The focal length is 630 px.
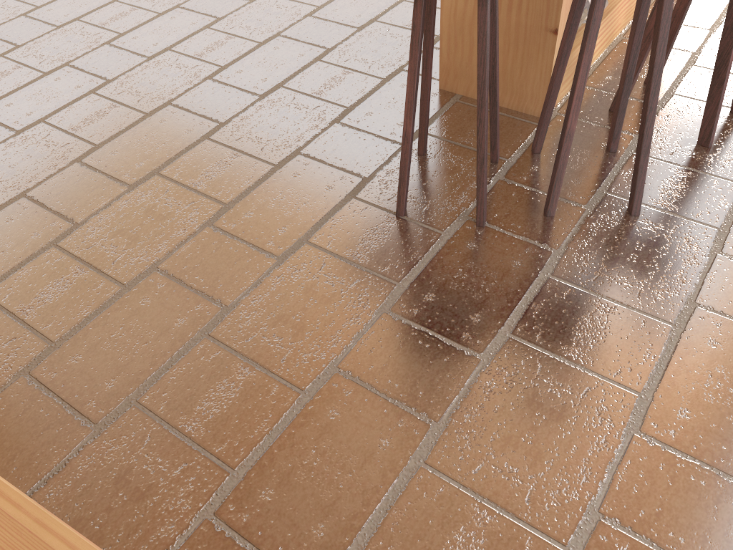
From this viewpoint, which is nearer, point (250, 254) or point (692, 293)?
point (692, 293)

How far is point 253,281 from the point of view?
87.2 inches

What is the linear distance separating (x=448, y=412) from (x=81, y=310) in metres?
1.29

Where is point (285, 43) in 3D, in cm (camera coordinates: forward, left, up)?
(347, 44, 126)

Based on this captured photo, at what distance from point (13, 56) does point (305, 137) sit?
6.45ft

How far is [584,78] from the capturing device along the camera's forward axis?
2021mm

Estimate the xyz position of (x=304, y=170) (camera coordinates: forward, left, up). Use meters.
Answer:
(2.65, 0.26, 0.44)

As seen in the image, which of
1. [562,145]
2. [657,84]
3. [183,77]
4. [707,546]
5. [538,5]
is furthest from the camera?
[183,77]

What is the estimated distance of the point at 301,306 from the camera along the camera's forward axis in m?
2.12

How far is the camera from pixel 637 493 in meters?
1.61

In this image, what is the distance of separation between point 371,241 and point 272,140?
0.81 metres

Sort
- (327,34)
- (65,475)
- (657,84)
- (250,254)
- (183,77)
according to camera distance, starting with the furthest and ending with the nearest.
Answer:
(327,34) → (183,77) → (250,254) → (657,84) → (65,475)

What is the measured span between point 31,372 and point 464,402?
1350mm

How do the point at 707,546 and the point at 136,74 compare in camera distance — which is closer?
the point at 707,546

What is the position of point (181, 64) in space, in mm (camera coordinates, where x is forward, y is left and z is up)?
(3369, 982, 1115)

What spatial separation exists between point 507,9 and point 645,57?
0.60 metres

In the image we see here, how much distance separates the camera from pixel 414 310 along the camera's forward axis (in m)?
2.08

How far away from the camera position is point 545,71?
265cm

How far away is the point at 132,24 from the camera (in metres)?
3.76

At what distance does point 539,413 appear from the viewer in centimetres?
178

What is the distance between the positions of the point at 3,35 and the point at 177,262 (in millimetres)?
2489

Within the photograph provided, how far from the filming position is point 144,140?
2.88 m

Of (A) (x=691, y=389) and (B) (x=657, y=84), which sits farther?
(B) (x=657, y=84)
